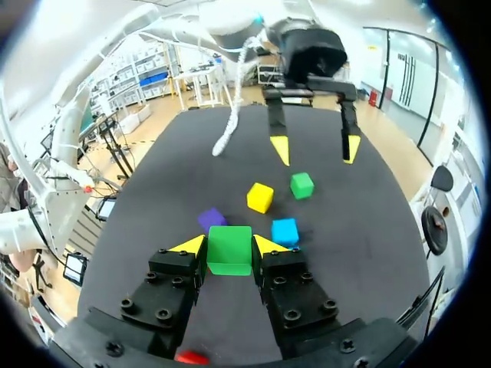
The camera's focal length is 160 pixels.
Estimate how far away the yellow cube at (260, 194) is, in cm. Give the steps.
True span: about 4.0 cm
Endpoints: (254, 209), (264, 186)
Span in pixels = sqrt((264 - 254)^2 + (209 - 186)^2) = 25 px
Distance from the camera = focal length * true span / span in pixels = 160 * 4.0 / 25 = 25.6 cm
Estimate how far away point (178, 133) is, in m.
0.463
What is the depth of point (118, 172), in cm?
160.7
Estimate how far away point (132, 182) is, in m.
0.330
